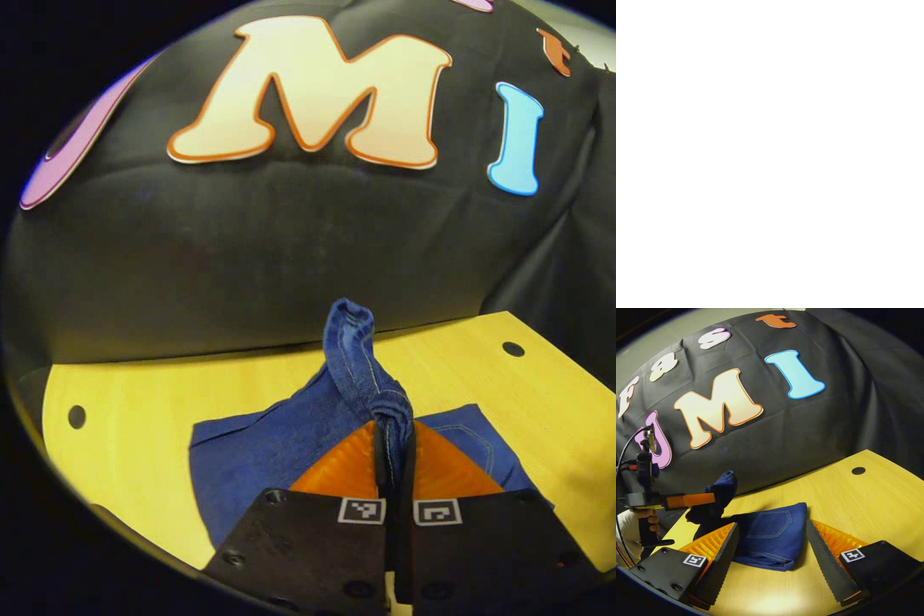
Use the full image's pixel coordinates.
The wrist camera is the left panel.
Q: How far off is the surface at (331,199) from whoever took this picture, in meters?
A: Approx. 0.322 meters.
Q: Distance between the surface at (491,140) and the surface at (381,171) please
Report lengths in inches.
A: Approx. 8.8 inches.
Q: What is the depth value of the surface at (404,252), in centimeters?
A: Approx. 40.0 centimeters.
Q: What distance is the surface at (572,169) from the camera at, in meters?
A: Approx. 0.351 meters.
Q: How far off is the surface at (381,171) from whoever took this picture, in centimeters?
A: Approx. 31.0 centimeters.
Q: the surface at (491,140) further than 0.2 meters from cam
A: Yes.
